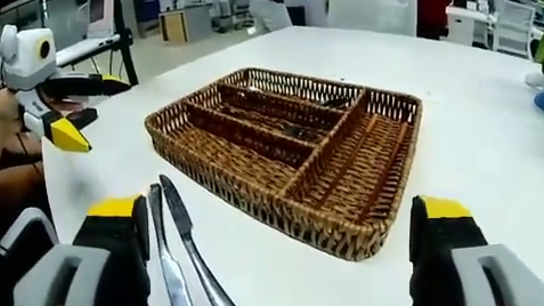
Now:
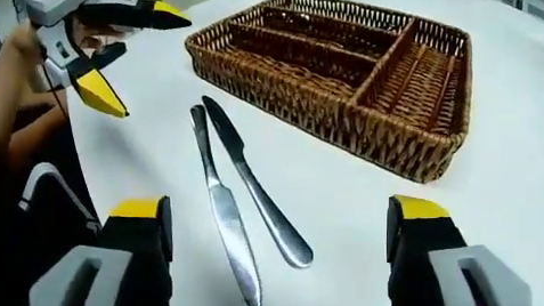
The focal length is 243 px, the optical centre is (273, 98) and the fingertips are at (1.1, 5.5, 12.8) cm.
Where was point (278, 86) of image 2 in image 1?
[220, 175]
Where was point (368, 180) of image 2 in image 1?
[300, 260]
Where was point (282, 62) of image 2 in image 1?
[233, 143]
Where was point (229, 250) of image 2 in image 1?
out of view
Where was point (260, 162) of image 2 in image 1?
[205, 239]
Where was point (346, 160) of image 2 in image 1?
[280, 241]
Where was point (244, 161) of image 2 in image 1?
[191, 239]
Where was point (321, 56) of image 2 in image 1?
[265, 141]
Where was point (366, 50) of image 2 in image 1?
[312, 129]
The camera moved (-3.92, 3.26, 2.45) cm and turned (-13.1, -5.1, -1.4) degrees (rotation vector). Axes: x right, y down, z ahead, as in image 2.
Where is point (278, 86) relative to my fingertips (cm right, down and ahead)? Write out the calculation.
Same point in image 1: (220, 175)
Lens distortion: too large to triangulate
Estimated depth ≈ 22.6 cm
Right of the camera = (x − centre x) × depth / focal length = (278 − 273) × 22.6 / 243 = 0.5 cm
Down from the camera = (y − centre y) × depth / focal length = (86 − 98) × 22.6 / 243 = -1.1 cm
From the fingertips = (right, down, depth) − fingertips = (0.5, -1.1, 22.6) − (1.1, 5.5, 12.8) = (-0.6, -6.6, 9.8) cm
Between the fingers? no
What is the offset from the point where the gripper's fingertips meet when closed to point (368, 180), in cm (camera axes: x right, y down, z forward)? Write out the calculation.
Same point in image 1: (300, 260)
Lens distortion: too large to triangulate
Estimated depth ≈ 18.0 cm
Right of the camera ≈ 7.8 cm
Down from the camera ≈ 6.8 cm
From the fingertips = (right, down, depth) − fingertips = (7.8, 6.8, 18.0) − (1.1, 5.5, 12.8) = (6.7, 1.3, 5.2) cm
Between the fingers? no
